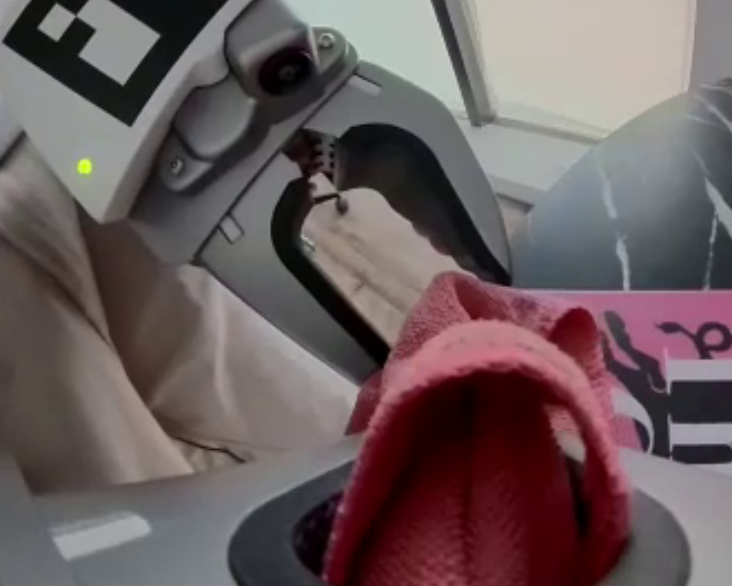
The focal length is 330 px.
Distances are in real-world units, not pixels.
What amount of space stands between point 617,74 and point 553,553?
4.430 feet

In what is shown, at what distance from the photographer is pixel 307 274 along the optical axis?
131mm

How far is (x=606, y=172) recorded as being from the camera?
0.577 ft

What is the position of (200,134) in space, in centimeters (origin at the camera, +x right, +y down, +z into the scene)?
(-5.7, -5.1, 10.6)

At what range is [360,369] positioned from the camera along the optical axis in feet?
0.422

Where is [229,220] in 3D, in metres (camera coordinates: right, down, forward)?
(-0.050, -0.025, 0.121)

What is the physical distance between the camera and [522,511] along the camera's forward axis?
0.226ft

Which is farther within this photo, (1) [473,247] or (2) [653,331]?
(1) [473,247]

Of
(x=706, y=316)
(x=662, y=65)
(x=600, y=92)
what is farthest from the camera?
(x=600, y=92)

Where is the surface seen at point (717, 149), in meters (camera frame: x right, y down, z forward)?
(0.231, -0.096, 0.134)

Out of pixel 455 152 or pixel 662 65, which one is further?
pixel 662 65

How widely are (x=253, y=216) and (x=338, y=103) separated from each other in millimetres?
51

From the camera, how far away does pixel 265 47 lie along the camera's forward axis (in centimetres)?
8.9

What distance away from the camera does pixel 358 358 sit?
0.420 ft

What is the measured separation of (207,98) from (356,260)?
4.788ft

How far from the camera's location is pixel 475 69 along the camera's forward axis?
1266 millimetres

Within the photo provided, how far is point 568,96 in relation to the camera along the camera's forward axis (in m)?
1.038

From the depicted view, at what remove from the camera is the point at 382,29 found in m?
1.576

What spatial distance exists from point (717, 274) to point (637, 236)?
1.89 inches

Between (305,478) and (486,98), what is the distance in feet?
5.692

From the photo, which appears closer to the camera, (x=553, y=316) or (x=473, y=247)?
(x=553, y=316)

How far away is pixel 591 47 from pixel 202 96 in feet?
4.274

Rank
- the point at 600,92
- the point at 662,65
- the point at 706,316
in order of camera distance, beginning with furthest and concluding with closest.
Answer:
the point at 600,92 → the point at 662,65 → the point at 706,316
